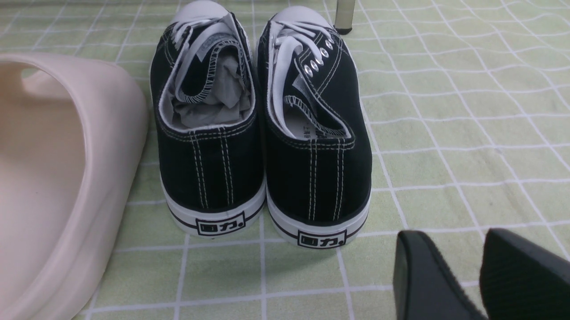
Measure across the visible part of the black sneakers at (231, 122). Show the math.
Real size ~ 11.5 cm
Edge pixels: (155, 117), (365, 131)
Size in the image = sqrt((365 - 155)**2 + (131 - 117)**2) = 210 px
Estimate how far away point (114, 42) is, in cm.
45.6
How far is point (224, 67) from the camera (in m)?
0.245
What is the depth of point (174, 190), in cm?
23.3
